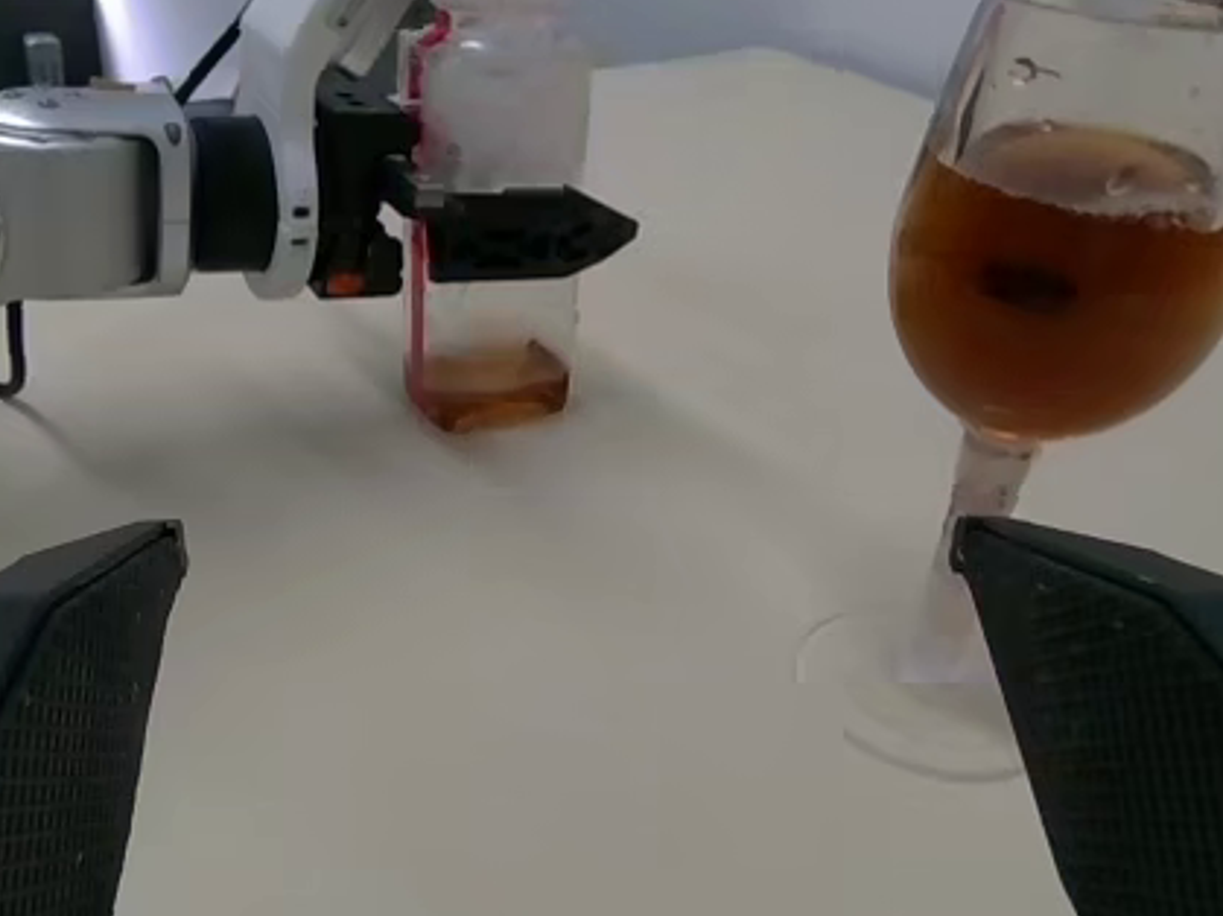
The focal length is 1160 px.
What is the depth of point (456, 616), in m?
0.327
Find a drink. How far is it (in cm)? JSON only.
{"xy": [1069, 272], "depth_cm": 22.2}
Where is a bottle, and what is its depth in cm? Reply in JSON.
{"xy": [500, 83], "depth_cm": 34.2}
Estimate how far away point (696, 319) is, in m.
0.505
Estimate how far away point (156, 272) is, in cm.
35.5
